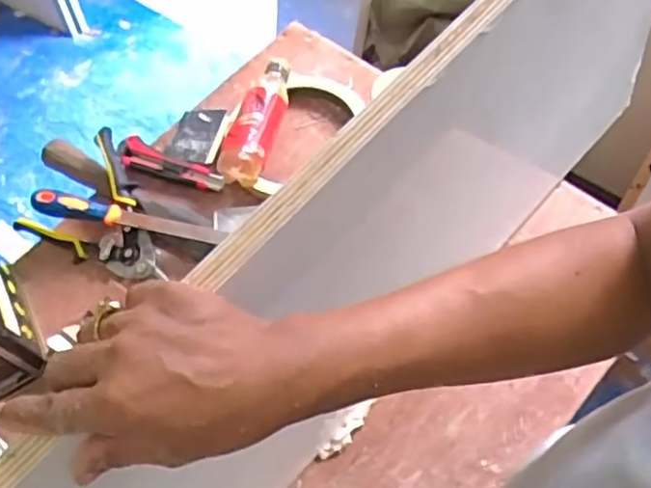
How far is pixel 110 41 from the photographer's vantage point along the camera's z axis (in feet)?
6.87

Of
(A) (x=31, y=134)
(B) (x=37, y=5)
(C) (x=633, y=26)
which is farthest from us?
(B) (x=37, y=5)

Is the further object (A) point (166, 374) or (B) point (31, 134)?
(B) point (31, 134)

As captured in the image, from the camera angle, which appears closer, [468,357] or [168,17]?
[468,357]

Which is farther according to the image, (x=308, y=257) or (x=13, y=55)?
(x=13, y=55)

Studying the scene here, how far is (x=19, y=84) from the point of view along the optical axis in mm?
2049

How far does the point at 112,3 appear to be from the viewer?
7.041 ft

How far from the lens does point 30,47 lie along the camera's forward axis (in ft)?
6.86

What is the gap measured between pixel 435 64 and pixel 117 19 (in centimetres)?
190.8

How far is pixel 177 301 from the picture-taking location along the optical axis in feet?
1.19

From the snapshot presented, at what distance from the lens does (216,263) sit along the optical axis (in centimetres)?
39.6

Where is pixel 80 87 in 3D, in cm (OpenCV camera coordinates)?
(-75.3, -48.2, 208.1)

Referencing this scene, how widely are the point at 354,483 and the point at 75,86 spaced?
1785 millimetres

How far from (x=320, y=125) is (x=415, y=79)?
1.458 ft

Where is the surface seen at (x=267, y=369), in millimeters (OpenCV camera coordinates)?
(-30, 65, 347)

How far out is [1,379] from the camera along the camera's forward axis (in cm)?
71.7

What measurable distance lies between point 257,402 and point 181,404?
3.8 centimetres

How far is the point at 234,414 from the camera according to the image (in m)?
0.34

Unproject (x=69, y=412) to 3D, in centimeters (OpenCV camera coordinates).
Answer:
(-12.8, 8.4, 33.8)

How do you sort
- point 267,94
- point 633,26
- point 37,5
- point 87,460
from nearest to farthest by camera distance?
point 87,460, point 633,26, point 267,94, point 37,5

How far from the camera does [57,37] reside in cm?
213.1

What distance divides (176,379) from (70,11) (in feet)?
6.58

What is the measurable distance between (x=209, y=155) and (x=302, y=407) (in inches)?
21.62
